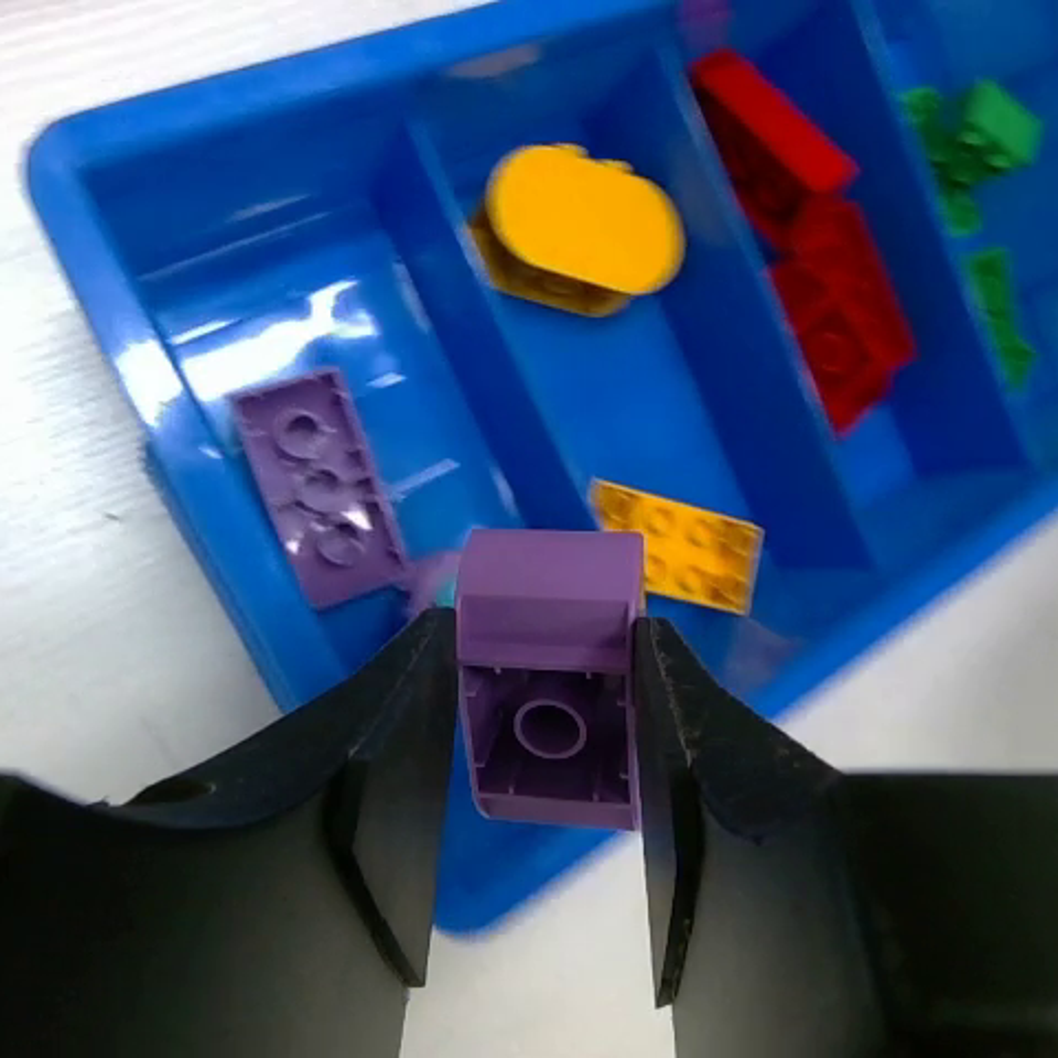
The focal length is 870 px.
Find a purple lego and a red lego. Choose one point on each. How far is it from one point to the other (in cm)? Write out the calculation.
Purple lego: at (547, 600), depth ≈ 14.7 cm
Red lego: at (783, 164), depth ≈ 27.9 cm
Offset in the image plane ≈ 15.0 cm
Depth offset = 27.9 − 14.7 = 13.2 cm
Distance = √(offset in the image plane² + depth offset²) = √(15.0² + 13.2²) = 20.0 cm
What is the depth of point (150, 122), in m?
0.177
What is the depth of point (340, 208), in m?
0.259
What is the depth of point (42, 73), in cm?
24.3
